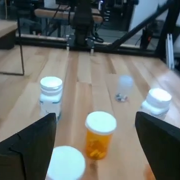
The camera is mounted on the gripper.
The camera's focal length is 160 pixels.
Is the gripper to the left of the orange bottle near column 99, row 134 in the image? Yep
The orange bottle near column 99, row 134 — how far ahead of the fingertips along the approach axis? 9.2 centimetres
